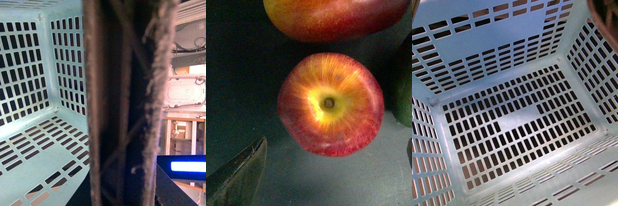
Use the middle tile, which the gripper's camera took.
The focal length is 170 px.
gripper tip distance to the apple at (331, 103):
25 mm.
up-down alignment to the long red-yellow fruit at (335, 17), tool frame:
64 mm up.
fingers to the long red-yellow fruit at (335, 17) forward along the gripper's axis:
47 mm.
